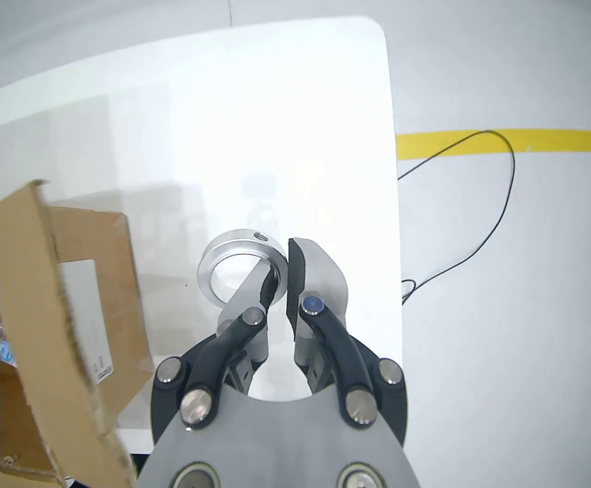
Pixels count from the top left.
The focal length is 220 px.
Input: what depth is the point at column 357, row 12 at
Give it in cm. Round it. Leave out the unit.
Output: 79
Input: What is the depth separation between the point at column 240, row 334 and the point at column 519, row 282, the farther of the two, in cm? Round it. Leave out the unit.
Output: 79
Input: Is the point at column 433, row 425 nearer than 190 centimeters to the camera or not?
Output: yes
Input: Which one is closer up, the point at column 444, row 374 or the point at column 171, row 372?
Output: point at column 171, row 372
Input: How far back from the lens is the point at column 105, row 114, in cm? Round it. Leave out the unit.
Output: 28
